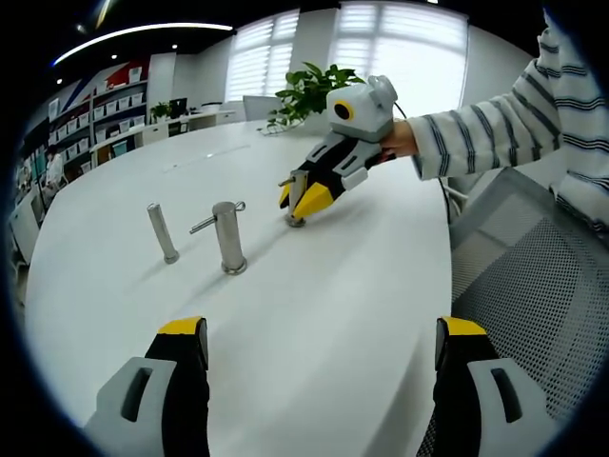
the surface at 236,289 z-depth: 15.9 centimetres
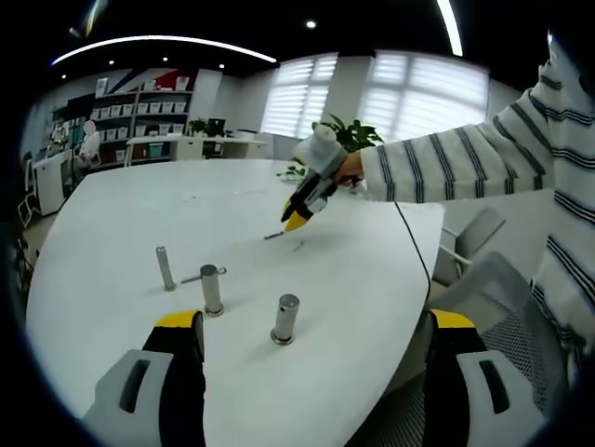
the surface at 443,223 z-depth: 189.3 centimetres
